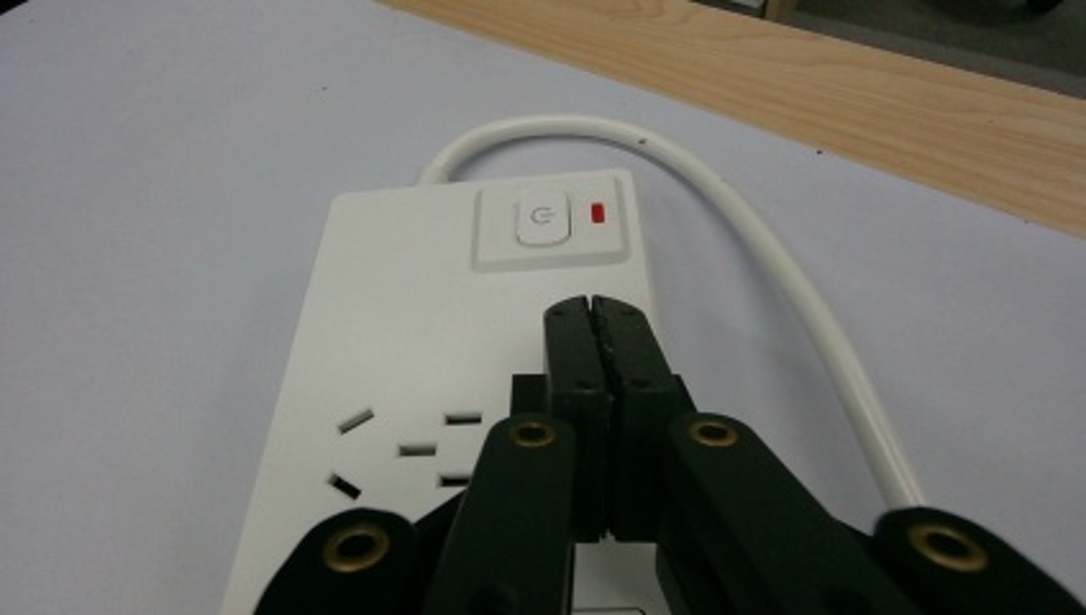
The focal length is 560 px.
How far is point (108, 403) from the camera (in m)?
0.157
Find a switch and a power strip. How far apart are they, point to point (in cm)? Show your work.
Switch: at (544, 201), depth ≈ 14.2 cm
Power strip: at (449, 260), depth ≈ 13.8 cm
Offset across the image ≈ 2.8 cm
Depth offset = 14.2 − 13.8 = 0.4 cm
Total distance = √(offset across the image² + depth offset²) = √(2.8² + 0.4²) = 2.8 cm
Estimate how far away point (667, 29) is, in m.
0.263
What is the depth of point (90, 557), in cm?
13.3
